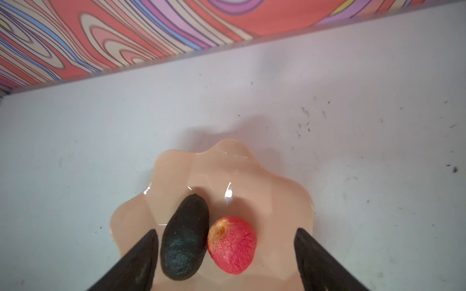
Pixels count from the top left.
**In the direction the gripper is pointing, would moving 7 cm take the fingertips beyond the fruit bowl seen at x=222, y=174?**
No.

**Looking from the apple in the image, is the fruit bowl seen at x=222, y=174 up or down?**
Up.

**If we drive the gripper forward 10 cm, do the fingertips stop short of the point where they'd be even with the apple?**
No.

